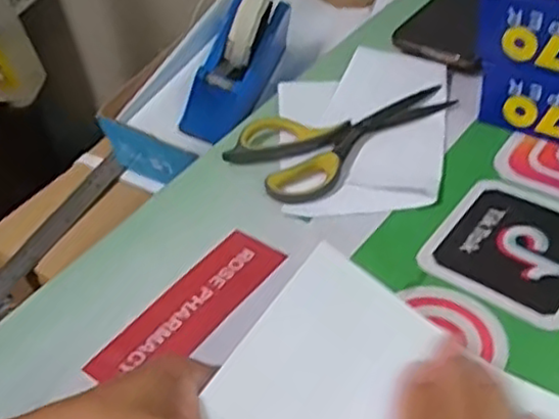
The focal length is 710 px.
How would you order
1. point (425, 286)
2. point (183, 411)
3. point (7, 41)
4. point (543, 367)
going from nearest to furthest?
1. point (183, 411)
2. point (543, 367)
3. point (425, 286)
4. point (7, 41)

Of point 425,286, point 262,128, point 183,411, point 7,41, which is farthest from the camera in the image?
point 7,41

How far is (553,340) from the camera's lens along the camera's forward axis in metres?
0.37

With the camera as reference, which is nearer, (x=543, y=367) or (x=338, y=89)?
(x=543, y=367)

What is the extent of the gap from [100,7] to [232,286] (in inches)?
35.50

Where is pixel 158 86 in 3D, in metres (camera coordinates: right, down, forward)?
(-0.124, -0.128, 0.749)

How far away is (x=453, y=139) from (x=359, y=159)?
7.1cm

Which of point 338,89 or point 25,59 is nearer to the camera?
point 338,89

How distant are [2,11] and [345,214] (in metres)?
0.66

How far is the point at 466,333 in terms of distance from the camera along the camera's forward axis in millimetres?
379

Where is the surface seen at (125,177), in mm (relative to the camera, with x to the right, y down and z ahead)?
(-161, -34, 761)

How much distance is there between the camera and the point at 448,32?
59.9 cm

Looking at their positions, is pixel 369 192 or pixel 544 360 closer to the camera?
pixel 544 360

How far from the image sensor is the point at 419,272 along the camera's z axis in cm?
41.2

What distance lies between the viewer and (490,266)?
413 mm

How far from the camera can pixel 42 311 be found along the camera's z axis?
1.424 feet

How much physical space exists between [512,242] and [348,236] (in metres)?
0.10

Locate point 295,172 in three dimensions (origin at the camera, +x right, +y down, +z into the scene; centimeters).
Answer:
(1.1, -2.5, 48.4)

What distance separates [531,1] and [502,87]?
0.218 ft

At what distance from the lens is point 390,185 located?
18.37 inches

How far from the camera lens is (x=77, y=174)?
790 millimetres

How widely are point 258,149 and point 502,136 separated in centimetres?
17.5

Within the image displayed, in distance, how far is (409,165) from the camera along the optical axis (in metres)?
0.48
